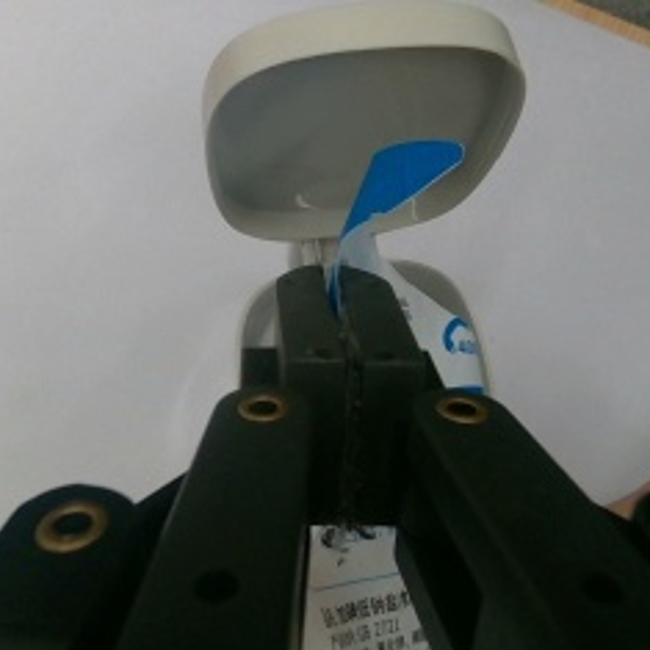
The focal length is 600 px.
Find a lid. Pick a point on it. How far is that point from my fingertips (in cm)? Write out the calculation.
Where the fingertips would meet: at (342, 366), depth ≈ 11.2 cm
Lid: at (349, 78), depth ≈ 13.1 cm
Ahead = object depth - fingertip depth = 13.1 - 11.2 = 1.9 cm
Right of the fingertips ≈ 0.4 cm
Down from the fingertips ≈ -6.2 cm
Distance = √(ahead² + right² + down²) = √(1.9² + 0.4² + (-6.2)²) = 6.5 cm
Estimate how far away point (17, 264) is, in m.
0.296
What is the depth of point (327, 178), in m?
0.166
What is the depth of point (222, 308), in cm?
29.2
